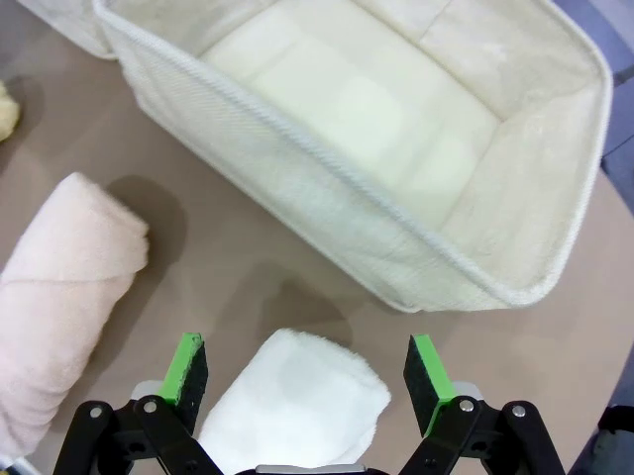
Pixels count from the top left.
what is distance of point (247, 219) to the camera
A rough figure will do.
24 cm
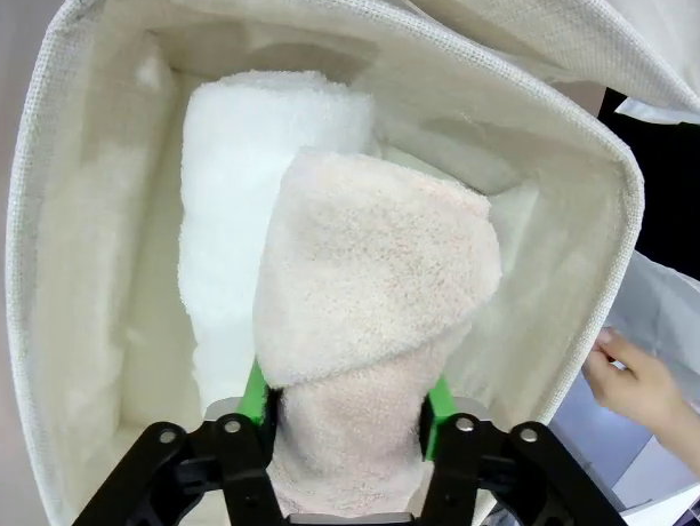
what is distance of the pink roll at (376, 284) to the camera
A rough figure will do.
11 cm
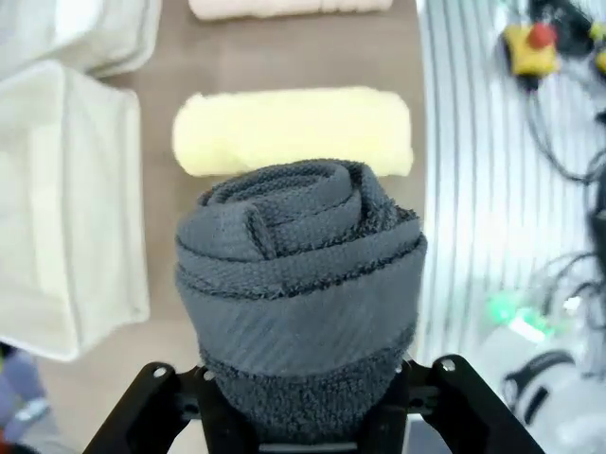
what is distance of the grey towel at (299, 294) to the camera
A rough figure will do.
7 cm
